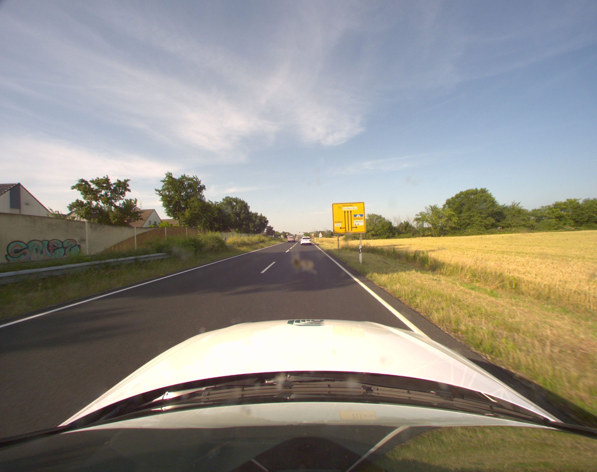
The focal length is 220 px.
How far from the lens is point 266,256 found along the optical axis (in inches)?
665

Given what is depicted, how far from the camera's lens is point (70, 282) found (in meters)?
6.83

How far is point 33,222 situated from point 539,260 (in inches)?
1297

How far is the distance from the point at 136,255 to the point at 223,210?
2422 inches

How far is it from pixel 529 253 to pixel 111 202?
41131 millimetres

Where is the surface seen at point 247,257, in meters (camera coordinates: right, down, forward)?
(-4.12, 1.68, 16.52)

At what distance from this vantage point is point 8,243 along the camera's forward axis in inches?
604

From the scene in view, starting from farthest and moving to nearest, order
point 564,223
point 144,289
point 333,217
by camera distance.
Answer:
point 564,223, point 333,217, point 144,289

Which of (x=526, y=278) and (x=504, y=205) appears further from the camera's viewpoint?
(x=504, y=205)

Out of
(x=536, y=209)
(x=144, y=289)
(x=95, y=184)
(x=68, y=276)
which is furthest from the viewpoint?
(x=536, y=209)

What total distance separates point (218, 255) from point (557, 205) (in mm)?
110801

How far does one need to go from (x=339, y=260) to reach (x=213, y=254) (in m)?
8.71

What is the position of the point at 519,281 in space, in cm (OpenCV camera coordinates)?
(740, 158, 762)

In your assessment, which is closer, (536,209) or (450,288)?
(450,288)

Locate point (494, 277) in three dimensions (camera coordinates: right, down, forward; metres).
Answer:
(6.95, 1.54, 8.09)

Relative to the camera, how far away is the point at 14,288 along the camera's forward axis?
5667 millimetres

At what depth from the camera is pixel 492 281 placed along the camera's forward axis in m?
8.14

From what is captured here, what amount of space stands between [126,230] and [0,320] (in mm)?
25827

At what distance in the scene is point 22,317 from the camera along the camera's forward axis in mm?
4450

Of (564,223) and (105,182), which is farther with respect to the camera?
(564,223)

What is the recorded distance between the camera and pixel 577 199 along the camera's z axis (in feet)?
245

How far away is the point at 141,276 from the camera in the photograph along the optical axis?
895 centimetres

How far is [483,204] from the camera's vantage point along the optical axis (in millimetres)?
71251
